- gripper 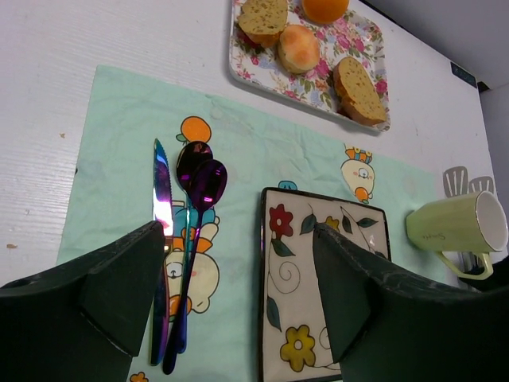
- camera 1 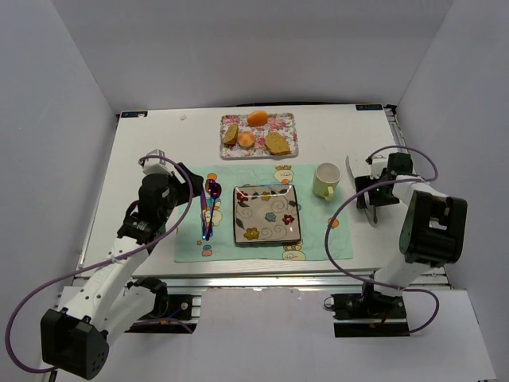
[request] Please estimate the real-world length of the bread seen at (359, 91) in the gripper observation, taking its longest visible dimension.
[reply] Maybe 10.5 cm.
